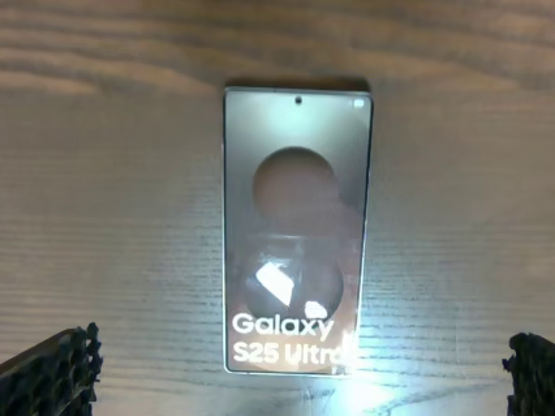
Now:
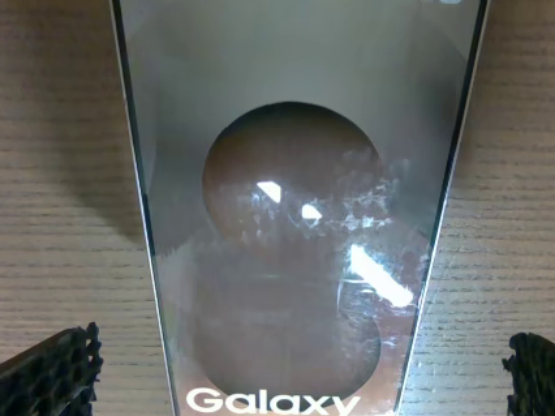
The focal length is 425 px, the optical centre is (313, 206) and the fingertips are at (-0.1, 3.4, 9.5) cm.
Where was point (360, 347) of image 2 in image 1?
[332, 283]
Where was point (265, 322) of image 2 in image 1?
[280, 267]
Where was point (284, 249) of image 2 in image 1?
[291, 223]
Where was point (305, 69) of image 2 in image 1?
[299, 135]
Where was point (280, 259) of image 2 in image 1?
[289, 228]
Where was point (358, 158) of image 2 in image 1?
[324, 173]
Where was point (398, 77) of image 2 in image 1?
[339, 137]
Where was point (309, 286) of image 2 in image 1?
[303, 242]
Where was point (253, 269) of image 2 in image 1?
[275, 234]
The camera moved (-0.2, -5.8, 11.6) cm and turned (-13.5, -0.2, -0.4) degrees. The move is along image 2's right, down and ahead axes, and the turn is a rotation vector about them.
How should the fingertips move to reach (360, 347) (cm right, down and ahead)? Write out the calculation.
Same point in image 1: (332, 283)
Lens distortion: small
Corrected for the turn = (332, 283) rotated by (13.5, 0.2, 0.4) degrees = (333, 182)
Disparity in y = 182 − 347 = -165 px
Pixels from centre = 182 − 206 = -24 px
Depth = (focal length × move down − pixels from centre × move ahead) ÷ disparity = (425 × (-5.8) − (-24) × 11.6) ÷ (-165) = (-2465 − (-278.4)) ÷ (-165) = -2186.6 ÷ (-165) = 13.3 cm
Right of the camera = (x − centre x) × depth ÷ focal length = (360 − 313) × 13.3 ÷ 425 = 1.5 cm
Down from the camera = (y − centre y) × depth ÷ focal length = (347 − 206) × 13.3 ÷ 425 = 4.4 cm
From the fingertips = (right, down, depth) − fingertips = (1.5, 4.4, 13.3) − (-0.1, 3.4, 9.5) = (1.6, 1.0, 3.8) cm
Would closing now pinch that exact spot? no
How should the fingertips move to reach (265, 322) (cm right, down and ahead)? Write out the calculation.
Same point in image 1: (280, 267)
Lens distortion: small
Corrected for the turn = (280, 267) rotated by (13.5, 0.2, 0.4) degrees = (282, 166)
Disparity in y = 166 − 322 = -156 px
Pixels from centre = 166 − 206 = -40 px
Depth = (focal length × move down − pixels from centre × move ahead) ÷ disparity = (425 × (-5.8) − (-40) × 11.6) ÷ (-156) = (-2465 − (-464)) ÷ (-156) = -2001 ÷ (-156) = 12.8 cm
Right of the camera = (x − centre x) × depth ÷ focal length = (265 − 313) × 12.8 ÷ 425 = -1.4 cm
Down from the camera = (y − centre y) × depth ÷ focal length = (322 − 206) × 12.8 ÷ 425 = 3.5 cm
From the fingertips = (right, down, depth) − fingertips = (-1.4, 3.5, 12.8) − (-0.1, 3.4, 9.5) = (-1.3, 0.1, 3.3) cm
Would closing now pinch that exact spot? no
